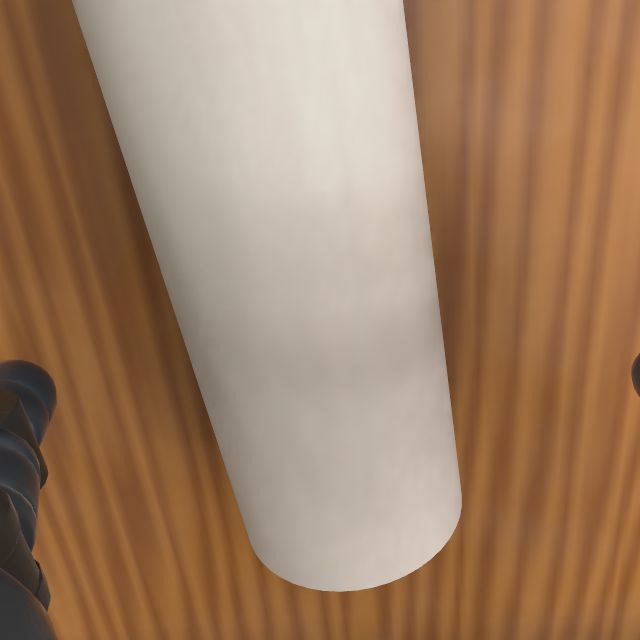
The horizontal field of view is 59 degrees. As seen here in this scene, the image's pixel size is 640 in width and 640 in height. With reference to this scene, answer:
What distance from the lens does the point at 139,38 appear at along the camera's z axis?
101 mm

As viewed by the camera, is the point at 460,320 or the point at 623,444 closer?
the point at 460,320

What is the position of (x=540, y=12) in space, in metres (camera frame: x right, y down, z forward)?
(0.061, -0.085, 0.156)

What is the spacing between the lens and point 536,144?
170mm

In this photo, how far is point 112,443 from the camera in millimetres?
219

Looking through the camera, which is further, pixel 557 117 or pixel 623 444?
pixel 623 444

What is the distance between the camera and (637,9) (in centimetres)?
15.5

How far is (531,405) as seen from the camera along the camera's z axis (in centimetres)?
20.8

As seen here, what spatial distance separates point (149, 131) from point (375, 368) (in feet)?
0.226

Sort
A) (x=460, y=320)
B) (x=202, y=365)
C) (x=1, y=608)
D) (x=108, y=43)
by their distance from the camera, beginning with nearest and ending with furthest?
(x=1, y=608) < (x=108, y=43) < (x=202, y=365) < (x=460, y=320)

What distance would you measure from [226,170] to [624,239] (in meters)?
0.138

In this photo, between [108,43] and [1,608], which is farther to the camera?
[108,43]

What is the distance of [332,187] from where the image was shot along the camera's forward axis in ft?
0.362

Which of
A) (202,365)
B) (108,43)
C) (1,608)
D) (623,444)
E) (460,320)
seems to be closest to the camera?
(1,608)

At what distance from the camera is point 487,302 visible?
0.629ft

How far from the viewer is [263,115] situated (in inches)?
4.05

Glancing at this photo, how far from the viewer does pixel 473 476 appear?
8.76 inches

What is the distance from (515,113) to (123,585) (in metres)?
0.247

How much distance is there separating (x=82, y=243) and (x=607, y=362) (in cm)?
18.6

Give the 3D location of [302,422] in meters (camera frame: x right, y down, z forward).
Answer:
(-0.004, 0.024, 0.130)

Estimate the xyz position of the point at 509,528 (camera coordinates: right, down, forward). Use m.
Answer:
(0.079, 0.087, 0.233)

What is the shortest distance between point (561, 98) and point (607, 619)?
0.228m

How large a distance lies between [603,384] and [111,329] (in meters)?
0.178
